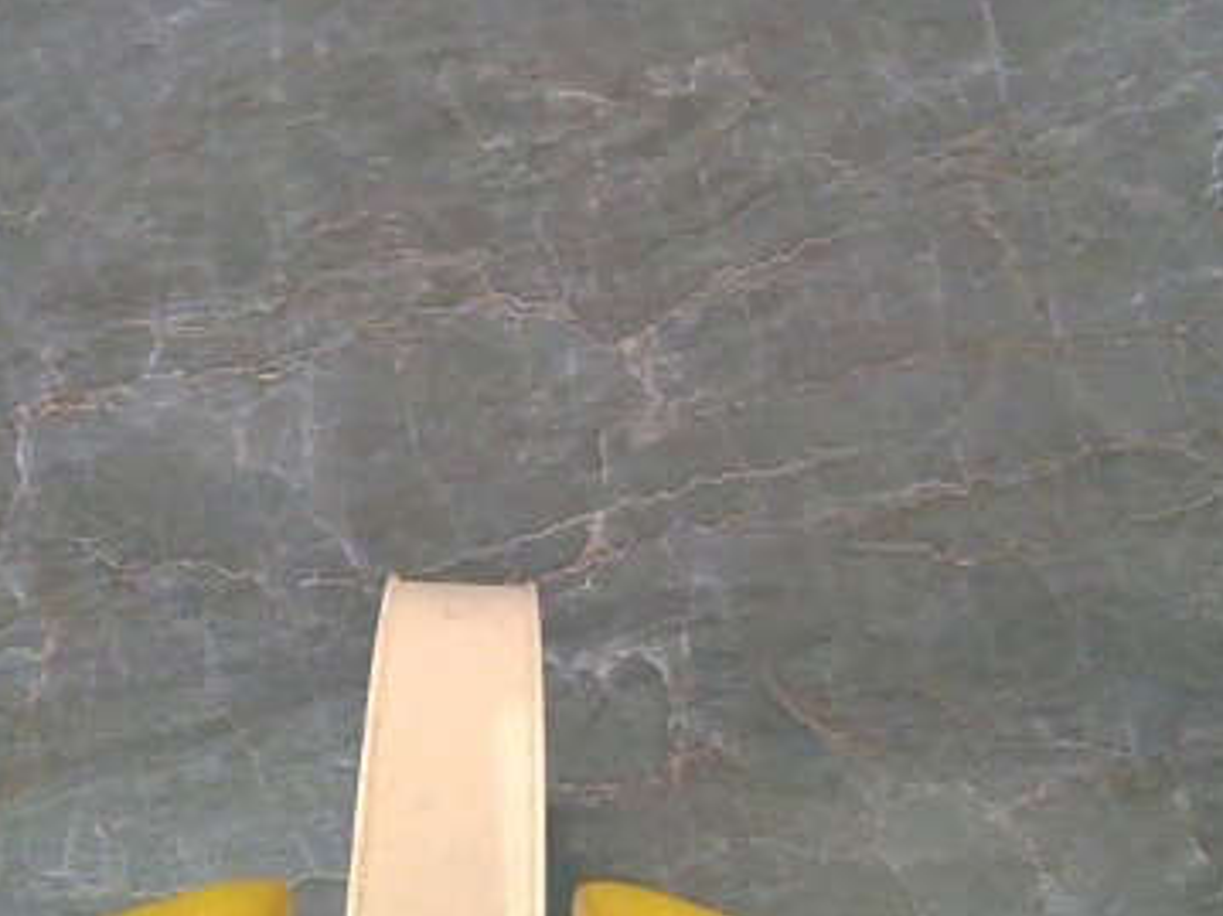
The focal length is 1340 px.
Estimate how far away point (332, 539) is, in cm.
29.5
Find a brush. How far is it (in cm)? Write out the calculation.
Location: (451, 798)
Opposite edges: (358, 802), (545, 811)
Span in pixels = √((545 − 358)² + (811 − 802)²) = 187 px
Actual span ≈ 2.5 cm
Distance from the camera = focal length × actual span / span in pixels = 1340 × 2.5 / 187 = 17.9 cm
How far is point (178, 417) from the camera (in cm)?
31.5
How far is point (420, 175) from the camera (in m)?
0.34
